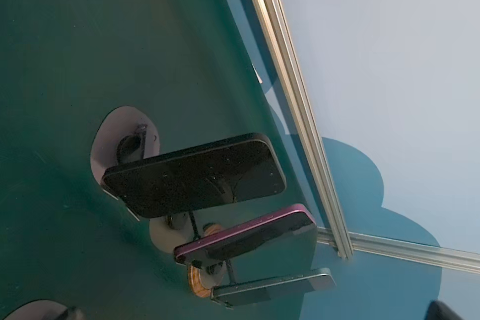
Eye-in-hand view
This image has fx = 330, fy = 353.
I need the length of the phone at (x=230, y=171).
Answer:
5.6 inches
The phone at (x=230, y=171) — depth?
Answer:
10.4 inches
